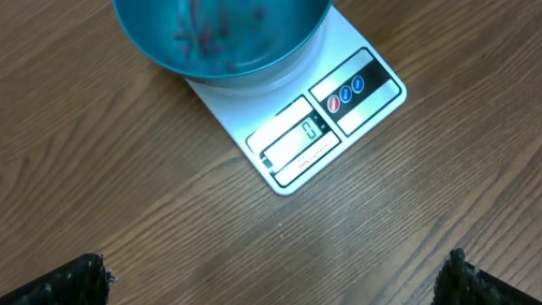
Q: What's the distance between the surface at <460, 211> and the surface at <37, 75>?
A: 43.4 cm.
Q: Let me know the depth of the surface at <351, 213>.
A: 30.9 cm.
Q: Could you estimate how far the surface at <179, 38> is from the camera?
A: 31.0 cm.
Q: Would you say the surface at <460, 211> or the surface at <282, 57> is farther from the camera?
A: The surface at <460, 211>.
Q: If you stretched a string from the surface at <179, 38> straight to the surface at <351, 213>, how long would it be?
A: 21.8 cm.
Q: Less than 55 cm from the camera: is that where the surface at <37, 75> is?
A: Yep.
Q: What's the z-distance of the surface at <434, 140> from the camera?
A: 31.7 cm.
